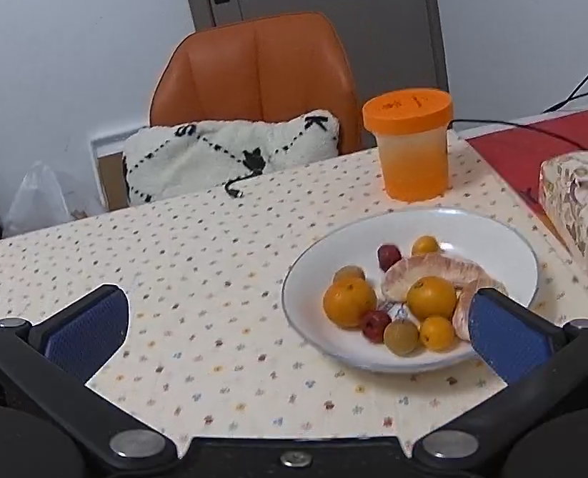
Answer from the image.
Of the spot at pixel 315,383 and the spot at pixel 143,178, the camera is closer to the spot at pixel 315,383.
The direct distance between the spot at pixel 491,34 and the spot at pixel 79,106 works out to 57.6 inches.
Looking through the camera, the spot at pixel 491,34 is about 57.7 inches away.
Between the spot at pixel 301,218 and the spot at pixel 79,106, the one closer to the camera is the spot at pixel 301,218.
Relative to the camera, the spot at pixel 444,331 sits at a depth of 14.9 inches.
The spot at pixel 530,131 has a depth from the camera of 27.4 inches.
